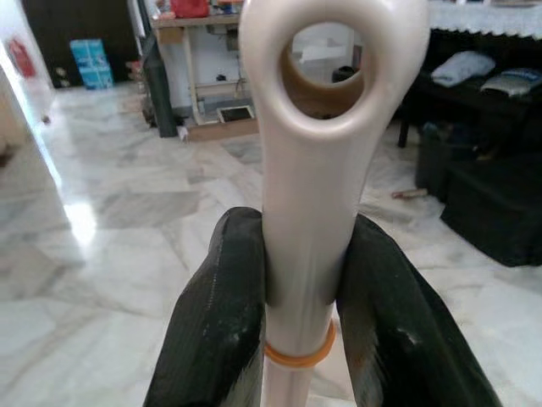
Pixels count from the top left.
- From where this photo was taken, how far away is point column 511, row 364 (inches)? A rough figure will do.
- 34 inches
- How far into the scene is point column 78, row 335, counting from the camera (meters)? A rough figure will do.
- 0.98 meters
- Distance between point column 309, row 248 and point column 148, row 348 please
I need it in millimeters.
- 1009 millimeters
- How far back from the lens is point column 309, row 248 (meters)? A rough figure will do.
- 0.08 meters
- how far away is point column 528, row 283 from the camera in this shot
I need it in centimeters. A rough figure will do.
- 108 centimeters
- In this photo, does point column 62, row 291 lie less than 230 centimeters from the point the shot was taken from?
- yes
